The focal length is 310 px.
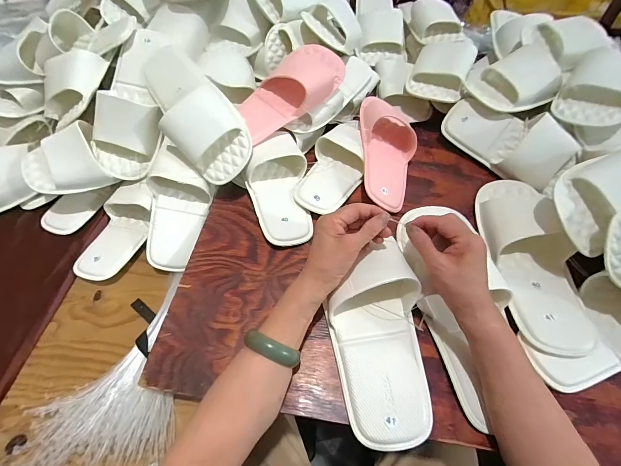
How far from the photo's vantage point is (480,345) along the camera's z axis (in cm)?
31.7

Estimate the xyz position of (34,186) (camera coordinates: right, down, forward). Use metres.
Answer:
(-0.436, -0.074, 0.494)

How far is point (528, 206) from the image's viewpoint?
443mm

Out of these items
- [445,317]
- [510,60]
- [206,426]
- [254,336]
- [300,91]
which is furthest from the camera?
[510,60]

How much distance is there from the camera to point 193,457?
27.5 centimetres

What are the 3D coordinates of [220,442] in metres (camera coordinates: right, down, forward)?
(-0.083, 0.192, 0.287)

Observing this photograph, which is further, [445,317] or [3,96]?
[3,96]

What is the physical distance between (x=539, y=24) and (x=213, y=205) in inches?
26.13

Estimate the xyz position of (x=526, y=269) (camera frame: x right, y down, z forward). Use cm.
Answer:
(29.6, 4.9, 42.9)

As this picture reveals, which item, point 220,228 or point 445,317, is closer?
point 445,317

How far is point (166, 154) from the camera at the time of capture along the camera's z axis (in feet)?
1.593

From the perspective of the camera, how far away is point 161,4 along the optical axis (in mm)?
554

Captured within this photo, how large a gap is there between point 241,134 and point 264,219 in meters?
0.133

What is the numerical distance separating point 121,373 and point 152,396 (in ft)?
0.181

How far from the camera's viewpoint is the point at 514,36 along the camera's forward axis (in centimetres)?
59.2

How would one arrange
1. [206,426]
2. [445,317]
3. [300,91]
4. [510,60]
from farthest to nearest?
[510,60], [300,91], [445,317], [206,426]

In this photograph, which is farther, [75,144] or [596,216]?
[75,144]

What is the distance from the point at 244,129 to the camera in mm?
468

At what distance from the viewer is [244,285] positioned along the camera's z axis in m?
0.432

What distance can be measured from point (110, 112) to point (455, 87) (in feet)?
1.919

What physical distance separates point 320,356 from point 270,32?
0.535 meters

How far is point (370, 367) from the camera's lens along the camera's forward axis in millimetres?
360

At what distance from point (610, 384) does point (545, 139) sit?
34.3 centimetres
